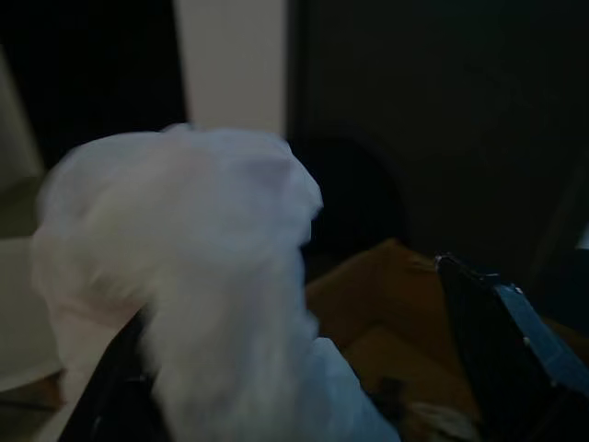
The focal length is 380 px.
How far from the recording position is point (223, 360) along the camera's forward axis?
0.068 meters

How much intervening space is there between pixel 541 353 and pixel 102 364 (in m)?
0.081

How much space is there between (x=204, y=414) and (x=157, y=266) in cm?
3.0

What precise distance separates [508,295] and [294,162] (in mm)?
59

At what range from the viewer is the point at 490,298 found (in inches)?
3.16

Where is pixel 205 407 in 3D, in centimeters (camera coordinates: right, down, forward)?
(-1.7, 3.4, 6.8)

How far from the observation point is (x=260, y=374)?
0.069m

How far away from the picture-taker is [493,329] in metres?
0.079

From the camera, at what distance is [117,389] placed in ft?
0.217

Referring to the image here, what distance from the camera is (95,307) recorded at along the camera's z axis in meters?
0.098

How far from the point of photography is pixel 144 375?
0.222 feet

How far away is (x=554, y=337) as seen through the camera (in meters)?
0.072

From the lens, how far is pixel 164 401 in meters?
0.069

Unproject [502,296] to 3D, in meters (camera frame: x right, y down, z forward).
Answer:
(0.042, 0.016, 0.077)

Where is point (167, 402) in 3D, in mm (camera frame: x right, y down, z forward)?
(-24, 34, 68)
